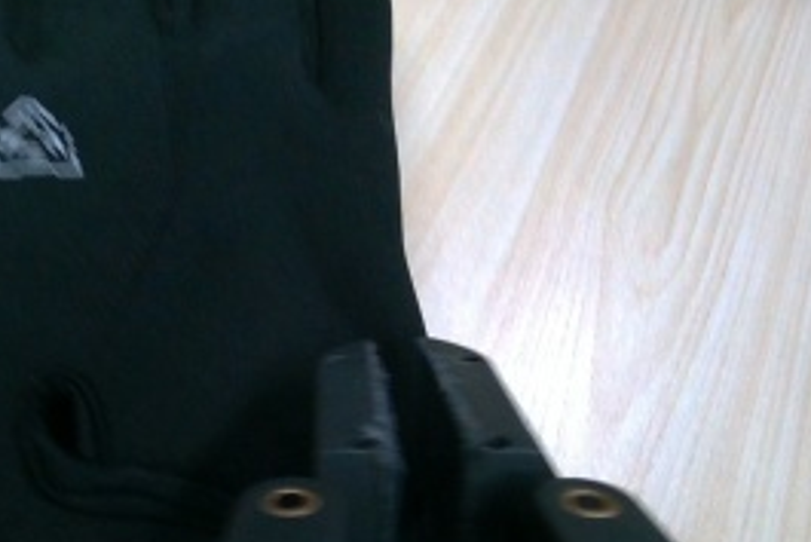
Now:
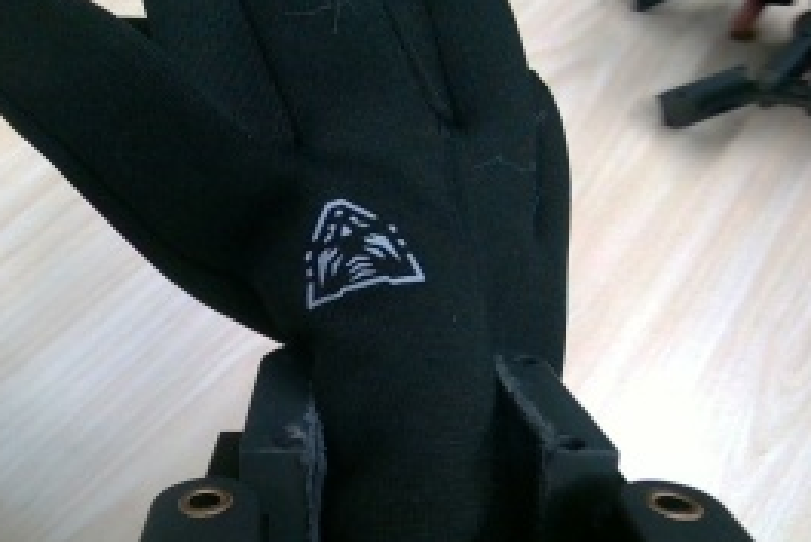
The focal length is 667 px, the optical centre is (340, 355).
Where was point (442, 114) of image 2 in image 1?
moved
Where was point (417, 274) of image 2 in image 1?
moved
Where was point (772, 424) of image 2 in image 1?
[629, 357]
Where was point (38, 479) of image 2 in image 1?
out of view
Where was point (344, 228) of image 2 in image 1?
moved
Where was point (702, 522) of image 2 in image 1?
on the gripper
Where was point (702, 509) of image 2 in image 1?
on the gripper
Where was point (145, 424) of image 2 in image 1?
out of view
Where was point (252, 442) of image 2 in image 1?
on the gripper
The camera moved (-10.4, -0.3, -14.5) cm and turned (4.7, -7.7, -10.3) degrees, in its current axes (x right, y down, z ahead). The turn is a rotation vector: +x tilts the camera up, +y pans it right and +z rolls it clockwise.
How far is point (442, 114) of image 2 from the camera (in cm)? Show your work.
Same point in image 1: it moved, so can't triangulate
Depth by eye: about 11.7 cm
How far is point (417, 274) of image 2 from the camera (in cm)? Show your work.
Same point in image 1: it moved, so can't triangulate
Depth by eye: about 9.2 cm
